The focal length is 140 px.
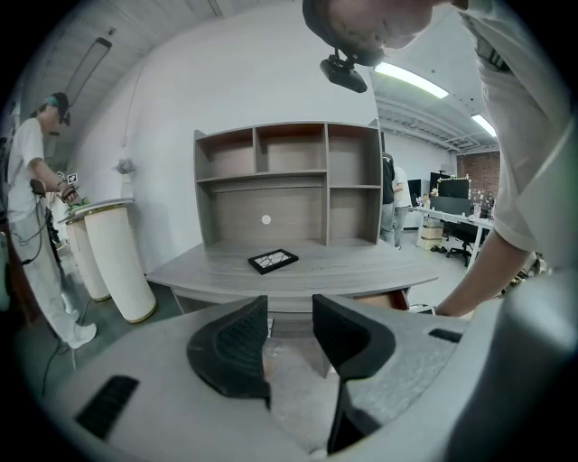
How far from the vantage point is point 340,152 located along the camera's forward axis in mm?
631

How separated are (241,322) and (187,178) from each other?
0.934m

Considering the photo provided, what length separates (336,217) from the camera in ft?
2.351

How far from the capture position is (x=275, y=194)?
27.56 inches

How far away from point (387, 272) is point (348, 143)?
2.107ft

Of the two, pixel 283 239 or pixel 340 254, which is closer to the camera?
pixel 340 254

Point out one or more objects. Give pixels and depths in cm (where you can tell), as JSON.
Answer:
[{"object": "shelf hutch", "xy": [270, 180], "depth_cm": 67.5}, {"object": "white column", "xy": [112, 263]}]

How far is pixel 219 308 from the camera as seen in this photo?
0.080 m

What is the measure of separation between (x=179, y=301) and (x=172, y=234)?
601mm

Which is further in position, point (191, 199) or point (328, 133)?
point (191, 199)

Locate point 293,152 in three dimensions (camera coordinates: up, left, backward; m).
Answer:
(0.393, -0.016, -0.648)

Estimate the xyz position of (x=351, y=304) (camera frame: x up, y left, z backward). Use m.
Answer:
(-0.053, -0.043, -0.083)

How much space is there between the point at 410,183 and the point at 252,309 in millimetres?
3429

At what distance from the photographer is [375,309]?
70 millimetres

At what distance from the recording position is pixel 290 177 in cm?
66.1

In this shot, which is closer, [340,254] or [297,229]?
[340,254]

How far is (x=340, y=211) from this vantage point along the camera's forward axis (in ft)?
2.321

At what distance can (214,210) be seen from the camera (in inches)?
28.42
